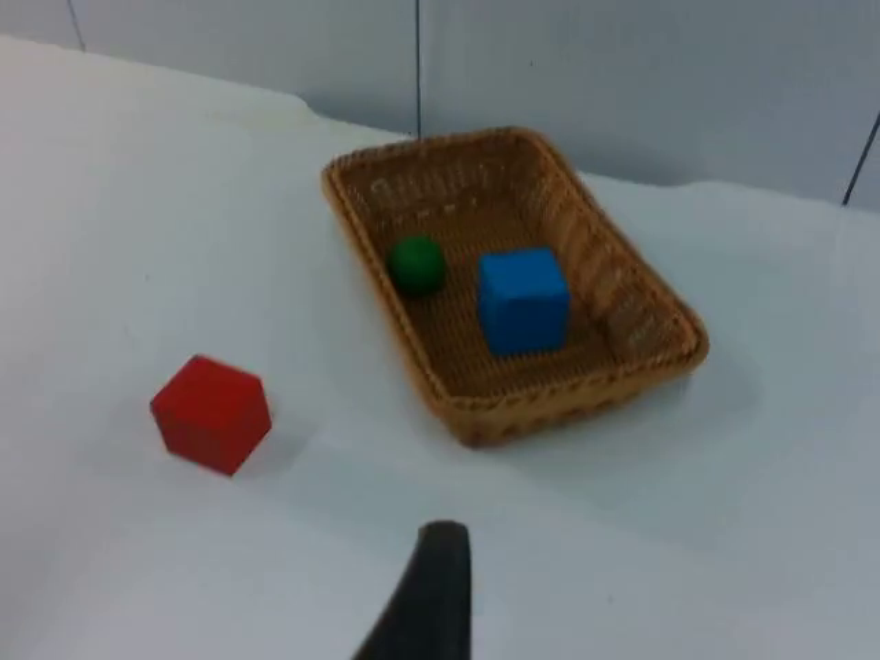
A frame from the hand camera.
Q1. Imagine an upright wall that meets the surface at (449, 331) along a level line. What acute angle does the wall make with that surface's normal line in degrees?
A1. 0

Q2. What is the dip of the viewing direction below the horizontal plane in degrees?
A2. 44

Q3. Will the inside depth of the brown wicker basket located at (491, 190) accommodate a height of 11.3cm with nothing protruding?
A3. no

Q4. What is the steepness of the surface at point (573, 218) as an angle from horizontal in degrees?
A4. 72

